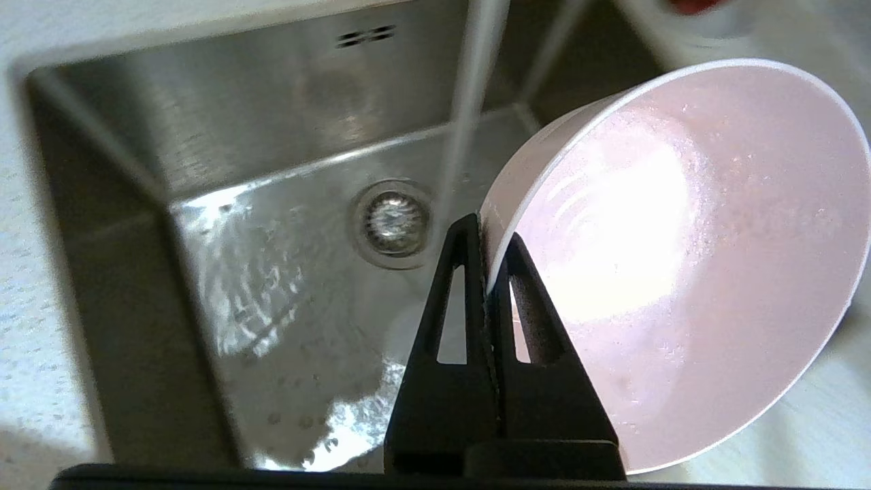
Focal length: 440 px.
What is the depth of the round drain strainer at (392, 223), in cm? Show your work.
Actual span ≈ 9.2 cm
Opposite edges: (352, 220), (428, 227)
Span in the image = √((428 − 352)² + (227 − 220)²) = 76 px
Distance = focal length × actual span / span in the image = 440 × 9.2 / 76 = 53.3 cm
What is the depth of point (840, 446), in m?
0.321
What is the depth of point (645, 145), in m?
0.162
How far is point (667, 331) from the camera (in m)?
0.174
